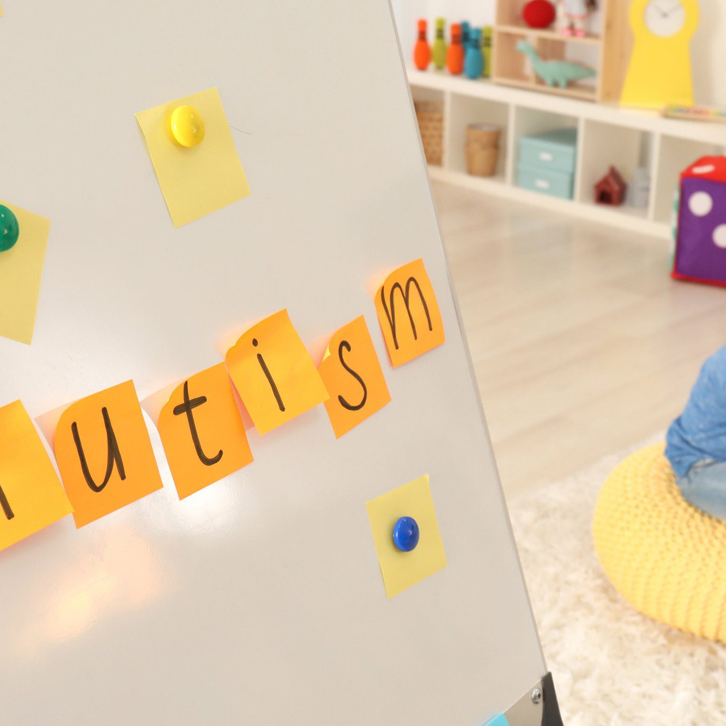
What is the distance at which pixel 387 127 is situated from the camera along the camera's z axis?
0.80 metres

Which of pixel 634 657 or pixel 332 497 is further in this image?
pixel 634 657

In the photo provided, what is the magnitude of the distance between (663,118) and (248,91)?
3249 millimetres

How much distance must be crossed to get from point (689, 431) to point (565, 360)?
1075 millimetres

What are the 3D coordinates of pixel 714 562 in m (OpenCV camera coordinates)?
(0.53, 0.30, 1.66)

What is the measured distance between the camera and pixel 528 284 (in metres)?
3.39

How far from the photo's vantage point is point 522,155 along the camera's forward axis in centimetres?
426

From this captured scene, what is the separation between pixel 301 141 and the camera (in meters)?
0.74

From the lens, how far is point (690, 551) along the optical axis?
5.49 feet

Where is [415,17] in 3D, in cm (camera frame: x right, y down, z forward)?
(23, -147, 480)

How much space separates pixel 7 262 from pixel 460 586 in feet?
1.39

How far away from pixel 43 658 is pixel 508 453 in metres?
1.82

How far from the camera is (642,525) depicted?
172cm

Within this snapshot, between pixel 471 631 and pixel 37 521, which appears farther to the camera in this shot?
pixel 471 631

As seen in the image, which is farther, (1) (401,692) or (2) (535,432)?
(2) (535,432)

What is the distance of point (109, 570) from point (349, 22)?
40cm

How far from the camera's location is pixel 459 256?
144 inches

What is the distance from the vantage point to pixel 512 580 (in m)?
0.88

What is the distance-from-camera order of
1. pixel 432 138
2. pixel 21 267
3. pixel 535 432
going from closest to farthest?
pixel 21 267
pixel 535 432
pixel 432 138

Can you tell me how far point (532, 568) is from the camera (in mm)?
1930

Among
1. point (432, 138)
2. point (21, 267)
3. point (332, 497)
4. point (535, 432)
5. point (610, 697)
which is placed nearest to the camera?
point (21, 267)

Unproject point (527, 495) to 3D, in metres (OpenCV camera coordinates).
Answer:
(0.32, 0.26, 2.16)

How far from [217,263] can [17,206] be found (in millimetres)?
132
